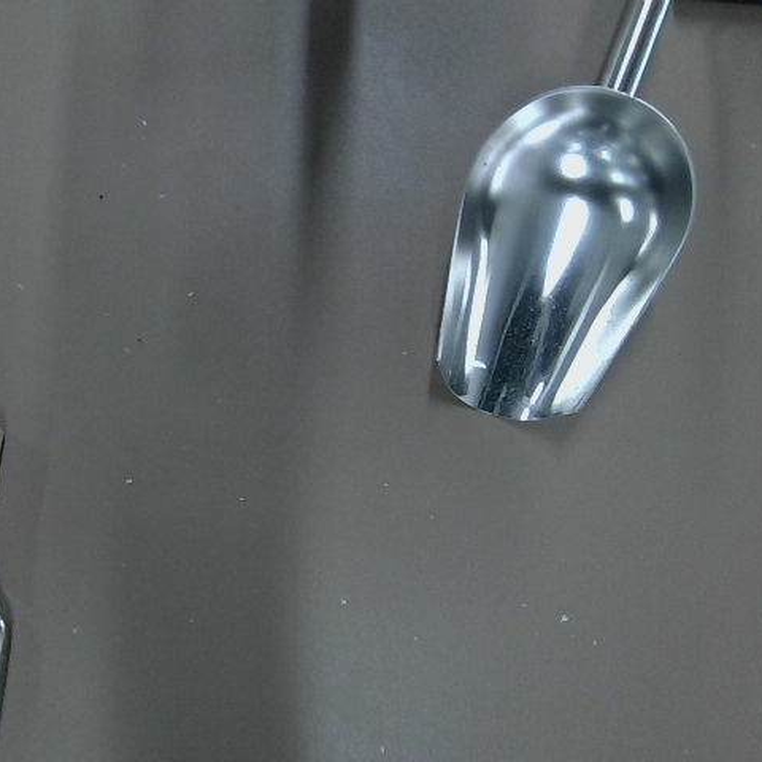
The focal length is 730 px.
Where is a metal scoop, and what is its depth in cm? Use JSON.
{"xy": [580, 189], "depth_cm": 33.5}
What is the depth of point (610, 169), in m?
0.33
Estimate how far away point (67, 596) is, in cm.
35.4
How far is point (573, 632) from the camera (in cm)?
34.4
